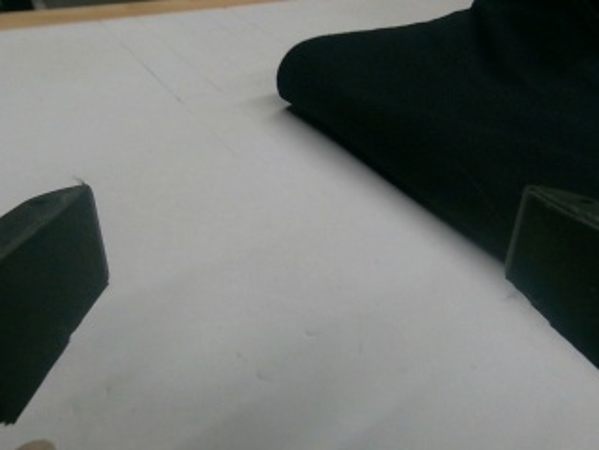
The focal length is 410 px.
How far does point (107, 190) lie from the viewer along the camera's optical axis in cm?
18.7

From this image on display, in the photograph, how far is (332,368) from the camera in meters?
0.139

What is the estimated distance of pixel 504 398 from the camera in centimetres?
14.0

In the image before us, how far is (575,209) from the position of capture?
0.075 metres

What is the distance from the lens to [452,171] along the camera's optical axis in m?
0.206

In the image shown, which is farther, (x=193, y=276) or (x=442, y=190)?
(x=442, y=190)

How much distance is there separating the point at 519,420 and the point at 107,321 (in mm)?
143

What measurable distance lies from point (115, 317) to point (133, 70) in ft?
0.663

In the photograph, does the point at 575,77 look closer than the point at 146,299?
No

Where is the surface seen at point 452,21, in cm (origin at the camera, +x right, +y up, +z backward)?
(11.7, 15.7, -31.6)

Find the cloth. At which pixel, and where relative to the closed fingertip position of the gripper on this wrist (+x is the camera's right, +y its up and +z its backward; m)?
(496, 120), offset (0.127, 0.063, -0.159)

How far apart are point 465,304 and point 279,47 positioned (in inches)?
10.32

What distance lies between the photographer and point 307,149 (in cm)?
23.4

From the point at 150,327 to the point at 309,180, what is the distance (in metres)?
0.110

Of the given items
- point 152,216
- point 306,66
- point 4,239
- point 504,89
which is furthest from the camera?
point 504,89

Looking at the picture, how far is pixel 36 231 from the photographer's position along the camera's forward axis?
0.067 metres

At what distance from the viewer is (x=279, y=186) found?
0.207 m

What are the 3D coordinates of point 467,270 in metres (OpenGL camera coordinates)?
(0.073, -0.020, -0.181)
